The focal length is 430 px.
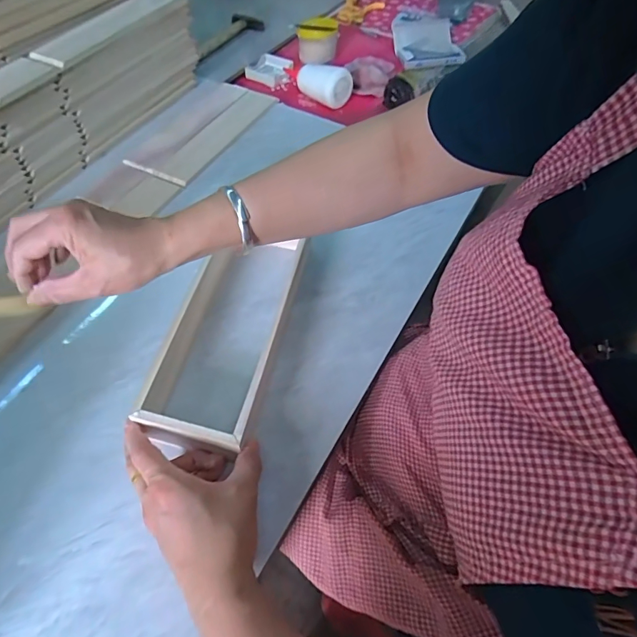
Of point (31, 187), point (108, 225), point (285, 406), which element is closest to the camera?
point (108, 225)

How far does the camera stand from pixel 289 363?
0.459m

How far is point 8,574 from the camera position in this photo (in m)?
0.337

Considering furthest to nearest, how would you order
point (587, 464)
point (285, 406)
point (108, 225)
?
point (285, 406) → point (108, 225) → point (587, 464)

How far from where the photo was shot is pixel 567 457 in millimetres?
190

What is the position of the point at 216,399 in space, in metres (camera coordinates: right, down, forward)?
(-0.103, 0.081, 0.429)

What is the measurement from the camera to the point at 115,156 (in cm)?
65.0

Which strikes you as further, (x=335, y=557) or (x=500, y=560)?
(x=335, y=557)

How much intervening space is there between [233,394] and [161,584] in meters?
0.167

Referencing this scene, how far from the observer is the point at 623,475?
0.169m

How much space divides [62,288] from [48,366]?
5.92 inches

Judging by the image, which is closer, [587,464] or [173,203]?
[587,464]

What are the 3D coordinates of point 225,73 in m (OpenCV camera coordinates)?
(-0.181, -0.473, 0.812)

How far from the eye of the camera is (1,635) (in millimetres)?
315

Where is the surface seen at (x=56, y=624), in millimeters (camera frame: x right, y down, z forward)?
(-198, 230, 321)

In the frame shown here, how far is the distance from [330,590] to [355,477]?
10.3cm

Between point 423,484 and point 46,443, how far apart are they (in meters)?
0.346

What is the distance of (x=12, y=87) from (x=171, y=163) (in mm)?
211

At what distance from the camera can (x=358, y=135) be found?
356 millimetres

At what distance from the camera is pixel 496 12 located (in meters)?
1.019

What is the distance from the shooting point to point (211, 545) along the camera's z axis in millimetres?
297

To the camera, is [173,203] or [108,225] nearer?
[108,225]

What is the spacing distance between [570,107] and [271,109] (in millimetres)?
602
